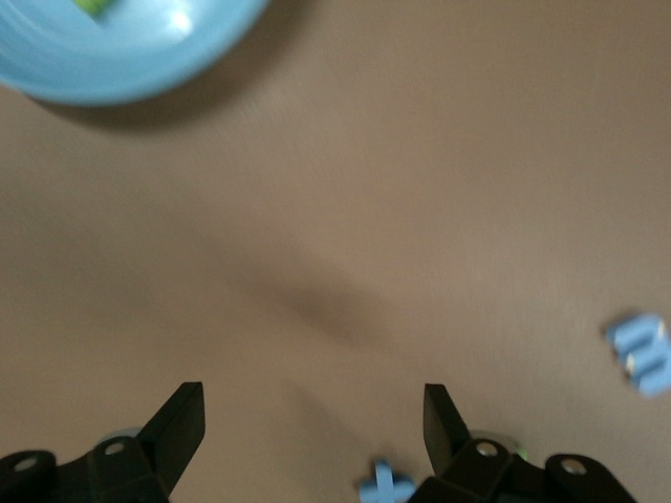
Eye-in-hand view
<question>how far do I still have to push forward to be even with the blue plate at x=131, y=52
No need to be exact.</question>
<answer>Approximately 4 cm.</answer>
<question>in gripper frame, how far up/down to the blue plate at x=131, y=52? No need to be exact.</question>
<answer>Up by 16 cm.</answer>
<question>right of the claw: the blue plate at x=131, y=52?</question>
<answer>No</answer>
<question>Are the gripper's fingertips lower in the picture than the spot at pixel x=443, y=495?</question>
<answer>No.</answer>
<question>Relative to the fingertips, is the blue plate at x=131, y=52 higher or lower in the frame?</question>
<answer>Higher.</answer>
